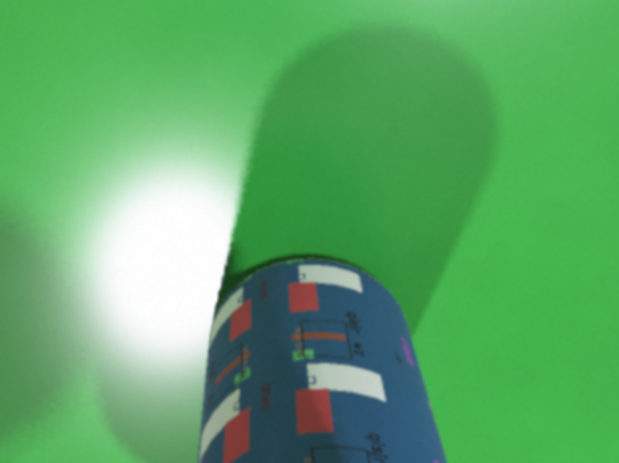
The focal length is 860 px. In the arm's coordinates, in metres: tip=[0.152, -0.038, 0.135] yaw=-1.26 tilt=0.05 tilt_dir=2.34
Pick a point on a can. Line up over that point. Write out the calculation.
Can: pixel (317, 436)
Spot straight below the gripper: (231, 210)
Offset right in the image ≈ 0.023 m
Offset up in the image ≈ -0.015 m
Image right, in the arm's axes = (cos(yaw), sin(yaw)) = (cos(-1.26), sin(-1.26)) = (0.306, -0.952)
Image up, in the arm's axes = (-sin(yaw), cos(yaw)) = (0.952, 0.306)
Move = offset right × image right + offset up × image up = 0.023 × (0.306, -0.952) + (-0.015) × (0.952, 0.306) = (-0.007, -0.026) m
New position = tip + move = (0.152, -0.038) + (-0.007, -0.026) = (0.145, -0.064) m
Length of the move = √((-0.007)² + (-0.026)²) = 0.027 m
Lined up before moving (within 0.02 m)? 0.027 ≥ 0.02, so no
